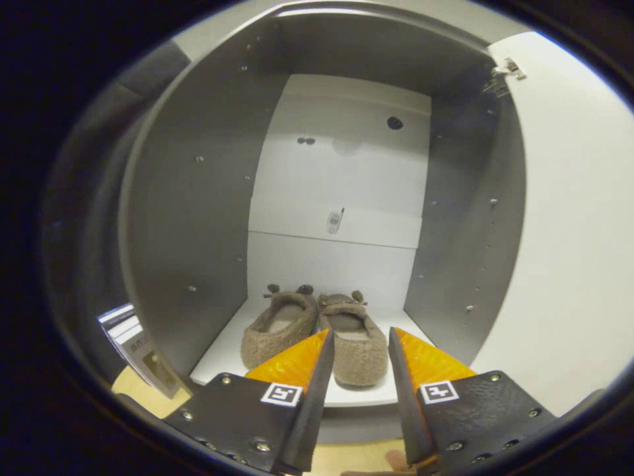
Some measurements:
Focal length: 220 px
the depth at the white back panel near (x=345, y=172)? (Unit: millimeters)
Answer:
around 402 millimeters
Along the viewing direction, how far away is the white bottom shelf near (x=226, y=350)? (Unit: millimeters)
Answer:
around 229 millimeters
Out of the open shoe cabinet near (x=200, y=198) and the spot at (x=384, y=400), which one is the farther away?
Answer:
the open shoe cabinet near (x=200, y=198)
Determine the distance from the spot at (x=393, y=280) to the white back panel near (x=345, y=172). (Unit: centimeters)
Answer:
around 27.2 centimeters
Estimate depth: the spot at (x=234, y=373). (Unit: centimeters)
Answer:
around 18.8 centimeters
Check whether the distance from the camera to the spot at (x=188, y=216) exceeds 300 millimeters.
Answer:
nope
